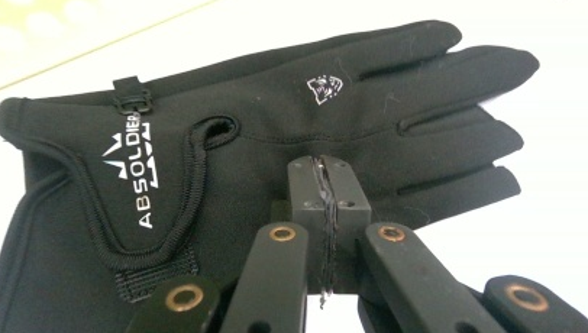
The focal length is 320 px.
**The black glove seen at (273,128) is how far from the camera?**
Somewhere near 11.8 centimeters.

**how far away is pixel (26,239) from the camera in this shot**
9.5 centimeters, roughly.

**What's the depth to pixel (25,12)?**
Looks like 15.7 centimeters.

